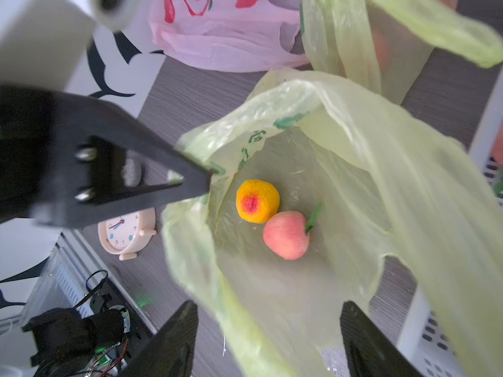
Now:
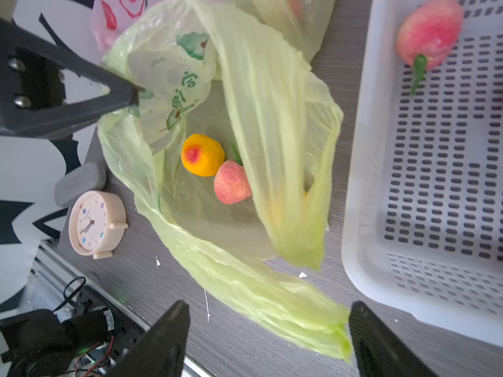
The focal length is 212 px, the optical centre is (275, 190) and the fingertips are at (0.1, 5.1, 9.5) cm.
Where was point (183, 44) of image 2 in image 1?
[279, 124]
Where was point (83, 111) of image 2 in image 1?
[149, 202]
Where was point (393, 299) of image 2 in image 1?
out of view
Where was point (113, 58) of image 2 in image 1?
[196, 145]
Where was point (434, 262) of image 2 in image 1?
out of view
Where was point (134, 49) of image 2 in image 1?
[227, 142]
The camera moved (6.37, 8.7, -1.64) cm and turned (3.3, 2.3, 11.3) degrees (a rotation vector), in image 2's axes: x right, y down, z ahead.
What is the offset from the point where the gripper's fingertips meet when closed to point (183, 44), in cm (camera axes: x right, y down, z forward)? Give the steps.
Match in image 1: (279, 124)
Lens distortion: small
With the camera's turn undone = (279, 124) rotated by (-3.3, -2.3, -11.3) degrees = (259, 138)
Parallax in y = 138 − 44 = 94 px
Pixels from centre = 138 − 190 = -52 px
Depth = (focal length × move down − pixels from centre × move ahead) ÷ parallax = (212 × 8.7 − (-52) × (-1.64)) ÷ 94 = (1844.4 − 85.28) ÷ 94 = 1759.12 ÷ 94 = 18.7 cm
Right of the camera ≈ -8.0 cm
Down from the camera ≈ -12.1 cm
Offset = (right, down, depth) − fingertips = (-8.0, -12.1, 18.7) − (0.1, 5.1, 9.5) = (-8.1, -17.2, 9.2) cm
Between the fingers? no
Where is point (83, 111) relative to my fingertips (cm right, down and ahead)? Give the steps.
Match in image 1: (149, 202)
Lens distortion: small
With the camera's turn undone = (149, 202) rotated by (-3.3, -2.3, -11.3) degrees = (142, 241)
Parallax in y = 241 − 111 = 130 px
Pixels from centre = 241 − 190 = 51 px
Depth = (focal length × move down − pixels from centre × move ahead) ÷ parallax = (212 × 8.7 − 51 × (-1.64)) ÷ 130 = (1844.4 − (-83.64)) ÷ 130 = 1928.04 ÷ 130 = 14.8 cm
Right of the camera ≈ -13.4 cm
Down from the camera ≈ -5.2 cm
Offset = (right, down, depth) − fingertips = (-13.4, -5.2, 14.8) − (0.1, 5.1, 9.5) = (-13.5, -10.3, 5.3) cm
Between the fingers? no
